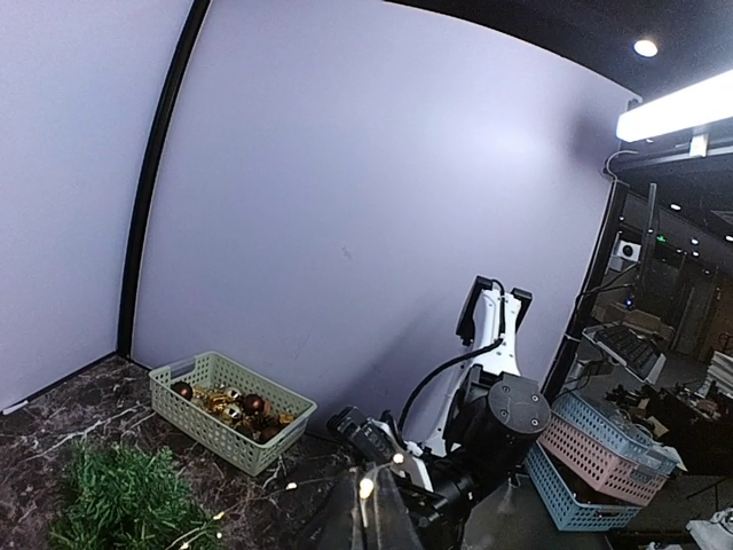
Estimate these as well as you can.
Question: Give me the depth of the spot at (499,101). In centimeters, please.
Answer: 70 centimeters.

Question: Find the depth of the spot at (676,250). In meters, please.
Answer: 4.49 meters.

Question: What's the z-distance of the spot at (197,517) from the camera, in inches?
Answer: 11 inches.

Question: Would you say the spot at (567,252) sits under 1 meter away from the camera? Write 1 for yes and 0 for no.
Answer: 1

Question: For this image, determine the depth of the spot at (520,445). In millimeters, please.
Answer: 268 millimeters.

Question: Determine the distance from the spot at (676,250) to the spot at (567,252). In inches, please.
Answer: 225 inches.

